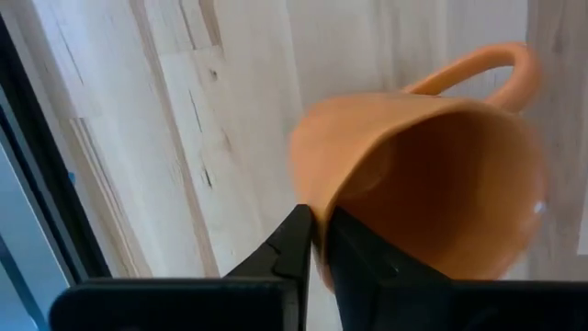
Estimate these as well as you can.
Distance from the fingertips to the handle at pixel (505, 54): 12.7 centimetres.
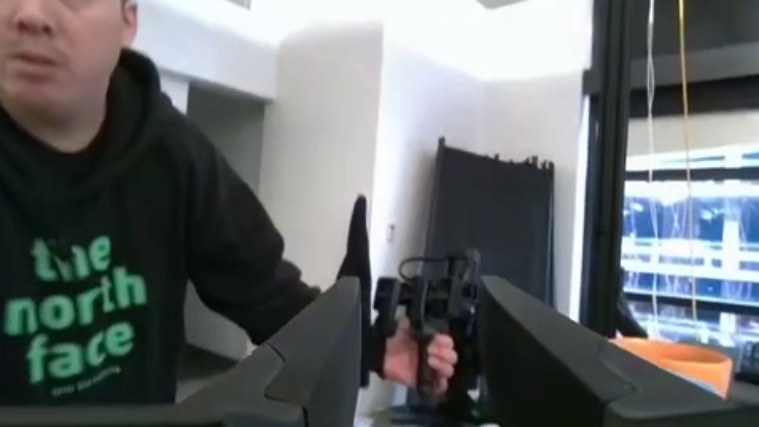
Distance from the fingertips to the orange mug at pixel (696, 362): 39.2 centimetres.
